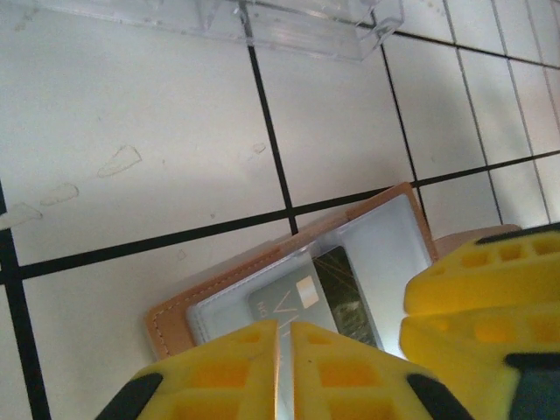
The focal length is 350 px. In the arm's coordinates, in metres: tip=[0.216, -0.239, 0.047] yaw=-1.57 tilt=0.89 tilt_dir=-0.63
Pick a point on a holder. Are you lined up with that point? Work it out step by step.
Holder: at (385, 232)
Where the gripper would land if lowered vertically: (227, 327)
Gap right in the picture ≈ 0.086 m
Gap up in the picture ≈ 0.041 m
Picture right, in the arm's axes = (cos(yaw), sin(yaw)) = (cos(-1.57), sin(-1.57)) = (0.001, -1.000)
Picture up, in the arm's axes = (-sin(yaw), cos(yaw)) = (1.000, 0.001)
Move = gap right · picture right + gap up · picture up = 0.086 · (0.001, -1.000) + 0.041 · (1.000, 0.001) = (0.041, -0.086) m
Goal = tip + move = (0.216, -0.239) + (0.041, -0.086) = (0.257, -0.325) m
Distance to move = √(0.041² + (-0.086)²) = 0.095 m
Lined up (within 0.02 m)? 0.095 ≥ 0.02, so no
